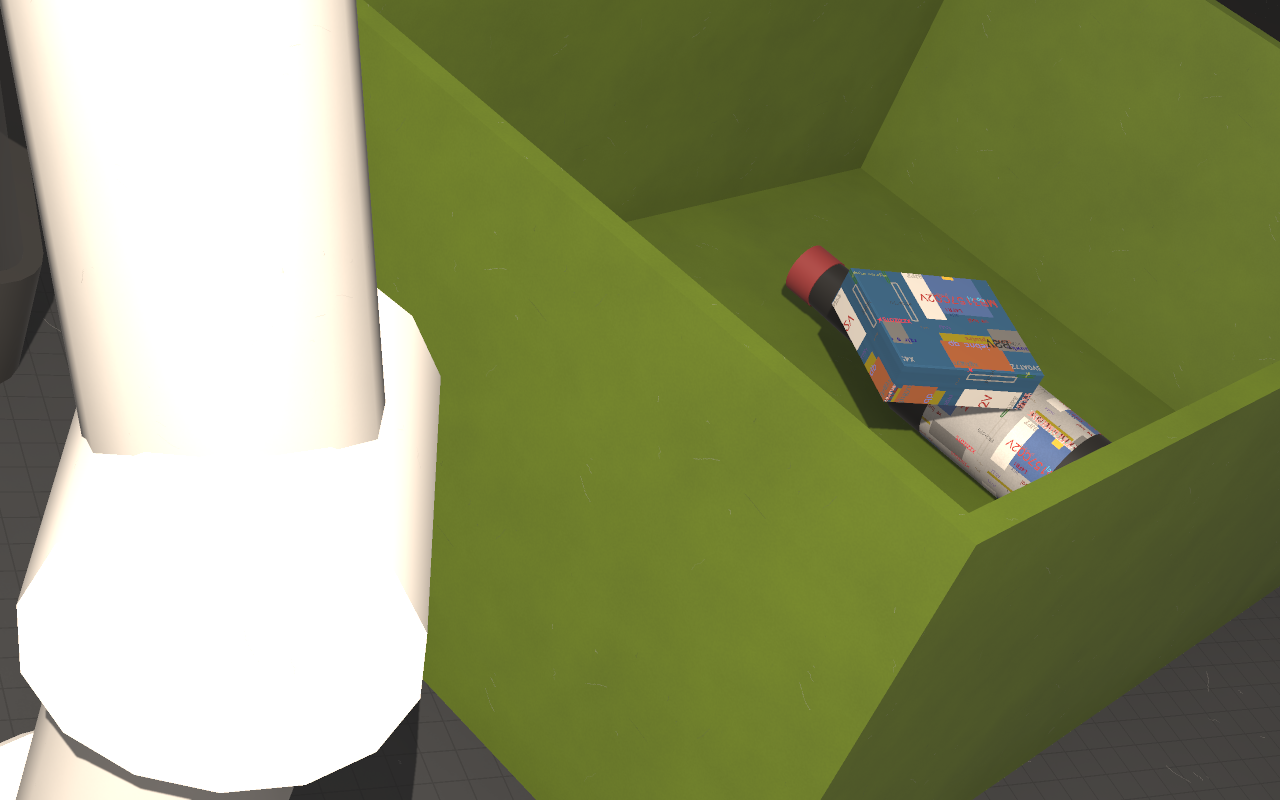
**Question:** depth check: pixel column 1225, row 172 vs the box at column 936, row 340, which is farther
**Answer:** pixel column 1225, row 172

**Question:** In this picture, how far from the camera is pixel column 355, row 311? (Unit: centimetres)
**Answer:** 47.7

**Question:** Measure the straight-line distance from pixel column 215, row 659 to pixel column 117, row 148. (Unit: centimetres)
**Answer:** 13.6

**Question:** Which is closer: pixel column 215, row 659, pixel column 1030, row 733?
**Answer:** pixel column 215, row 659

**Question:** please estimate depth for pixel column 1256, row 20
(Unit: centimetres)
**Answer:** 464.2

